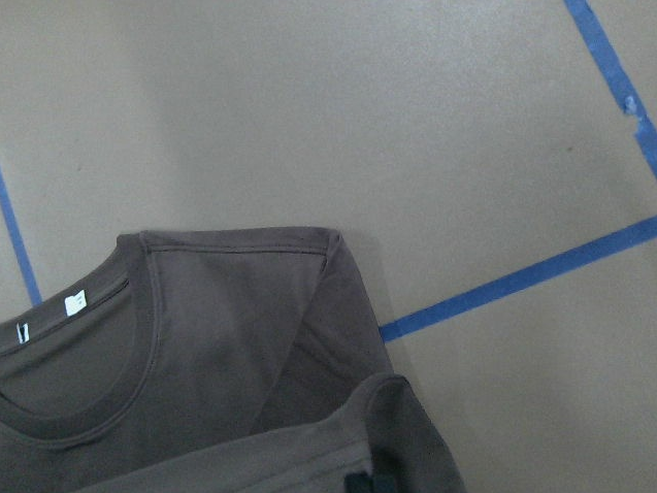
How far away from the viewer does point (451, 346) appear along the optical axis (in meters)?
0.264

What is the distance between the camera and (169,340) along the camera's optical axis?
1.033 ft

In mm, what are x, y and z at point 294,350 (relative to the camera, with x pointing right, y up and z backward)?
(-20, -62, -283)

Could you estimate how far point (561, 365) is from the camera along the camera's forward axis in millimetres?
248

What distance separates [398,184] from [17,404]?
1.060ft

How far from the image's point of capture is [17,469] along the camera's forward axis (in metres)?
0.352

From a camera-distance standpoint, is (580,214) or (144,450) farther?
(144,450)

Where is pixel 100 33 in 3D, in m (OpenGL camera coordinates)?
(-0.162, 0.151, -0.337)

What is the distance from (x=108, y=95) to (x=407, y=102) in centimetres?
21.0

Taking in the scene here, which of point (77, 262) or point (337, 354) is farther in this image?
point (77, 262)

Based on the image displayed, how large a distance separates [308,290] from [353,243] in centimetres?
3.8

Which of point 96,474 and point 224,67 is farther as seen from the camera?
point 96,474

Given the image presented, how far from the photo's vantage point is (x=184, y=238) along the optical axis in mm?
312

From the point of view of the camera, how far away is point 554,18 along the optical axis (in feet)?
0.825

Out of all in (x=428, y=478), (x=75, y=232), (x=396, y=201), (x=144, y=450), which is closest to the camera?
(x=428, y=478)

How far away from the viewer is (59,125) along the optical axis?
1.141ft

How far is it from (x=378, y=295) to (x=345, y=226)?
45mm

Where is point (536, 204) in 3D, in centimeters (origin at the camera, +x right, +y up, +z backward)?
(11.0, 2.2, -25.2)

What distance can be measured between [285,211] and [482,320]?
131 mm

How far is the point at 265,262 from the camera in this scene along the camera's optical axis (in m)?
0.293

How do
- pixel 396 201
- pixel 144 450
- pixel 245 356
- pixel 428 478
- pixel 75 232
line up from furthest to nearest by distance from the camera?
pixel 75 232
pixel 144 450
pixel 245 356
pixel 396 201
pixel 428 478

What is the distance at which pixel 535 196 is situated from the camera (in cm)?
25.3

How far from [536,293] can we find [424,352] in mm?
68
